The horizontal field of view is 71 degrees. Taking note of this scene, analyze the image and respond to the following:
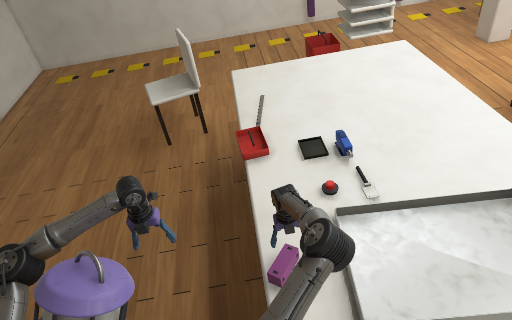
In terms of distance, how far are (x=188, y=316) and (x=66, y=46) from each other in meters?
4.743

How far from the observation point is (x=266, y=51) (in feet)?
15.838

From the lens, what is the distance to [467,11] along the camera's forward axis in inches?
195.68

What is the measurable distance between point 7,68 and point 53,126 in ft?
4.476

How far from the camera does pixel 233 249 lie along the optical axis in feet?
7.731

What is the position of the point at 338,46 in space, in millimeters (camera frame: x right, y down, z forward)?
(915, -1259, 3985)

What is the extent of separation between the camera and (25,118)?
424.1 cm

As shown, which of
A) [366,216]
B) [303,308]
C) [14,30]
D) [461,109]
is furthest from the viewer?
[14,30]

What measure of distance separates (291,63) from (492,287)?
1.944 meters

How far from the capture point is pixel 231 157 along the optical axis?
123.01 inches

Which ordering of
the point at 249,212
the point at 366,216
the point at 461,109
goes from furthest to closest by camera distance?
the point at 249,212
the point at 461,109
the point at 366,216

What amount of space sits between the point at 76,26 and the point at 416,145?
506.2 cm

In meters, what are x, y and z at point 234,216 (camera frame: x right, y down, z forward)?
(-0.155, 0.406, 2.582)

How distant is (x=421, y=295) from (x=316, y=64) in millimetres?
1821

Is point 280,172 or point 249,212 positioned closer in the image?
point 280,172

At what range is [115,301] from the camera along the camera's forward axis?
0.547m

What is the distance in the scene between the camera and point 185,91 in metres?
3.160

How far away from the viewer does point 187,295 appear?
84.24 inches

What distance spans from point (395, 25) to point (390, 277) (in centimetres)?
456.6

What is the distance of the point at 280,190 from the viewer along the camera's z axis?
1.084 m

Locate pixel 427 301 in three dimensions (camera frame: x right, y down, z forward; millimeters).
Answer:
(547, 452, 1147)

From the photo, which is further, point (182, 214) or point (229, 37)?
point (229, 37)

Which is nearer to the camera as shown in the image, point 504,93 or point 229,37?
point 504,93
